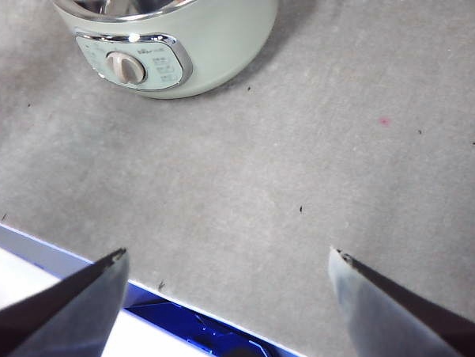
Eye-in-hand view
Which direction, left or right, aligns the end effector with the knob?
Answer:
Left.
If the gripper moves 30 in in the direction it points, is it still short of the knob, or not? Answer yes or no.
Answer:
No.
